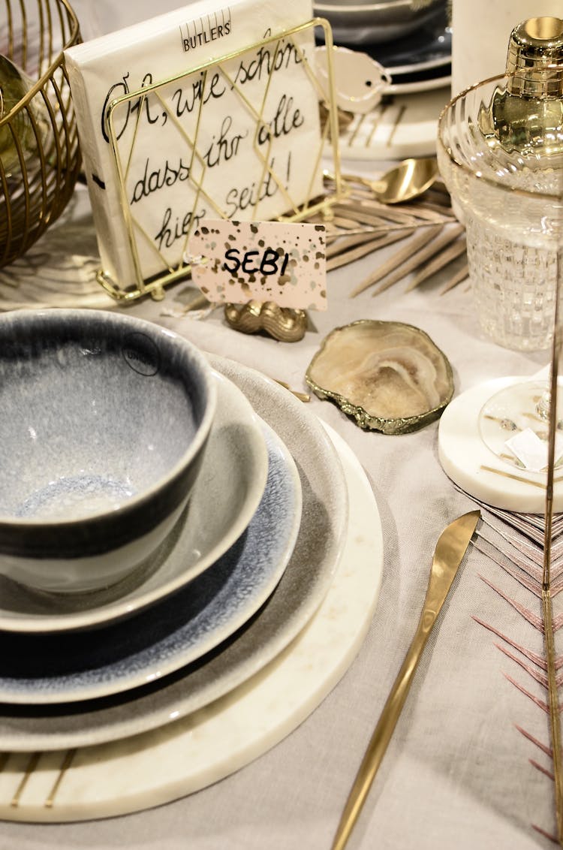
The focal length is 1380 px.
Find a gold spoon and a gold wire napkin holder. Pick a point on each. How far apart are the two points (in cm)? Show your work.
Gold spoon: at (400, 180), depth ~ 102.4 cm
Gold wire napkin holder: at (293, 209), depth ~ 100.3 cm
Offset in the image plane ~ 8.3 cm
Depth offset = 102.4 - 100.3 = 2.1 cm
Distance = sqrt(offset in the image plane**2 + depth offset**2) = sqrt(8.3**2 + 2.1**2) = 8.6 cm
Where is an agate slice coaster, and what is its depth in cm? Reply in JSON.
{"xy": [383, 375], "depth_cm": 84.9}
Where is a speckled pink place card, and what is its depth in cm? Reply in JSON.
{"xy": [260, 263], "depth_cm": 87.9}
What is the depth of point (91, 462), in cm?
74.6
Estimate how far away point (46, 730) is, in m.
0.641
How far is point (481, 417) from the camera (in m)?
0.813
